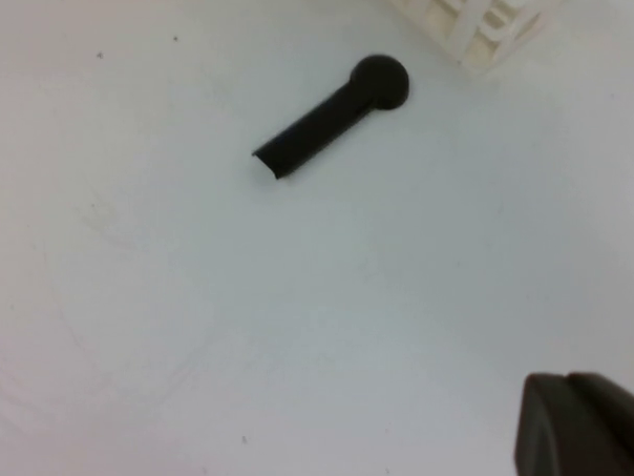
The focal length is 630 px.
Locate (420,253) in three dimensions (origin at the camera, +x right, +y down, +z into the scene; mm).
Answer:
(65, 10, 400)

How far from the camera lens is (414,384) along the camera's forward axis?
366mm

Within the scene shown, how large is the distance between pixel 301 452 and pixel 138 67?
0.858ft

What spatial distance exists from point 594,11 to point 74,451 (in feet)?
1.63

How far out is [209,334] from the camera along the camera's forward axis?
1.169ft

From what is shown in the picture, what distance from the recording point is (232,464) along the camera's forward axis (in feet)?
1.09

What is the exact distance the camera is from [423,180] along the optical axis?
423 mm

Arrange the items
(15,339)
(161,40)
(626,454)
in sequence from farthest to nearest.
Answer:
(161,40) → (15,339) → (626,454)

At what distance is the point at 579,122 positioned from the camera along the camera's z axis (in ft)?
1.55

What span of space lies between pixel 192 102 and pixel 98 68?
6.3 cm

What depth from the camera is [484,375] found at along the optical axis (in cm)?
37.4

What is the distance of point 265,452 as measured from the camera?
337mm

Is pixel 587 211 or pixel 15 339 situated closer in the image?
pixel 15 339

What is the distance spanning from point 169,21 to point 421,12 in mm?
180

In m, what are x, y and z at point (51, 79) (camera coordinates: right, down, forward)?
(-0.166, -0.100, 0.401)

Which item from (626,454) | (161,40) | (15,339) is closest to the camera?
(626,454)

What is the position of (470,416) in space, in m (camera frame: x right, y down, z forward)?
(0.087, 0.102, 0.363)

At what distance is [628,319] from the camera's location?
16.09 inches

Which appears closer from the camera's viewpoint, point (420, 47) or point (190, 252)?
point (190, 252)

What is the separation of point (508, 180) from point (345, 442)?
8.27 inches

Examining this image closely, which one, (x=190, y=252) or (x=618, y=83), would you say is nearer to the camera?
(x=190, y=252)

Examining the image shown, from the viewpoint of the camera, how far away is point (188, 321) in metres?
0.36

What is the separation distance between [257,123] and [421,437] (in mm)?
219
